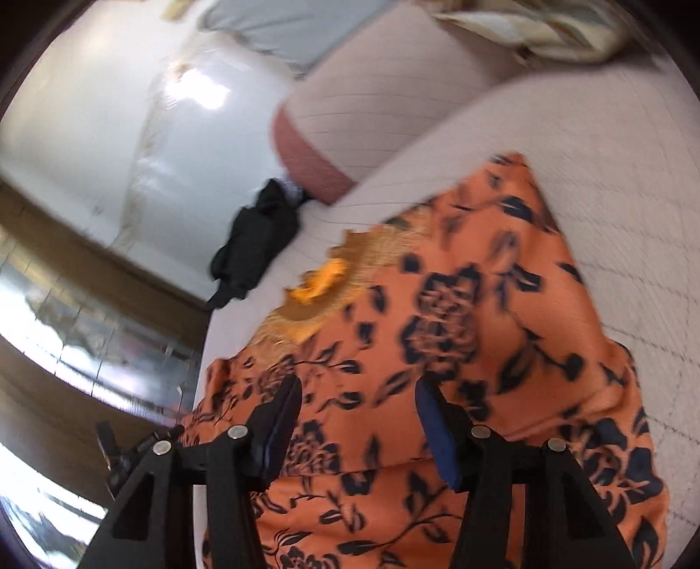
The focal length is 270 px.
Say the depth of the point at <136, 192>. Measure in inches.
~26.5 inches
the depth at the point at <174, 359>? Measure in inches.
~35.2 inches
Does the point at <187, 249> appear deeper in the image than the point at <256, 265>?
yep
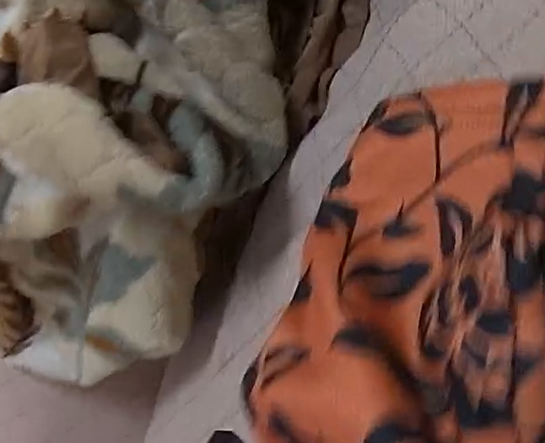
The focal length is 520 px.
Say the depth of the point at <277, 150>. Measure in inches.
~10.8 inches
the depth at the point at <222, 42>? Measure in inches.
~10.1 inches
Does the point at <195, 405> appear deeper in the image than the point at <109, 196>?
yep
